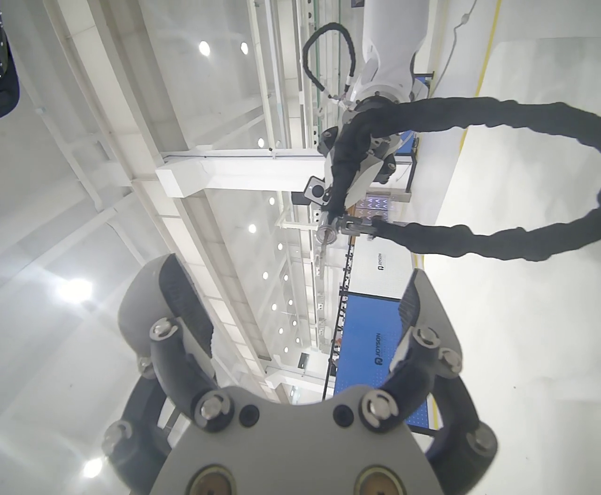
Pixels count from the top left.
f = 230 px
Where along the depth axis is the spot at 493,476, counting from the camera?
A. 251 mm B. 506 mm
A
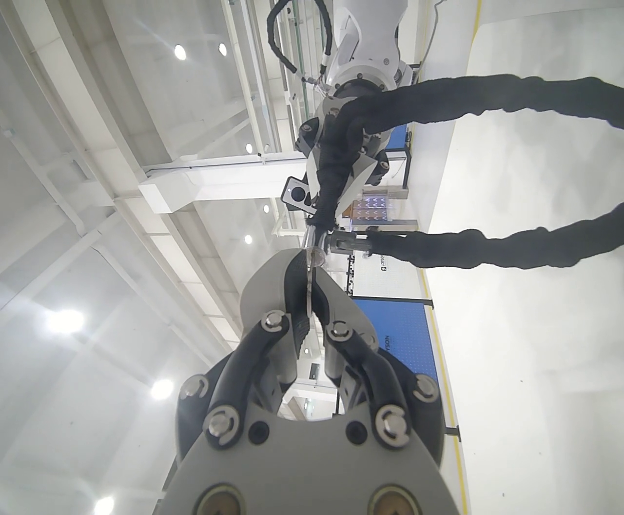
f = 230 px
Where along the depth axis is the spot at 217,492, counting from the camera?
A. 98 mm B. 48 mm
B
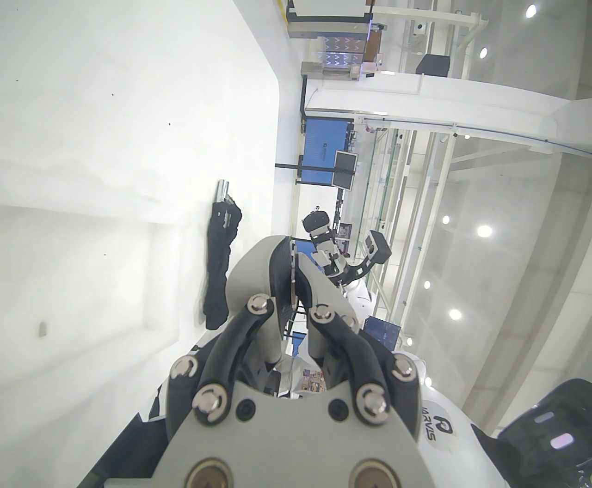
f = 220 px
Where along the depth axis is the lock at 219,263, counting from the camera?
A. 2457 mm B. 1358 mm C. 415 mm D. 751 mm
C
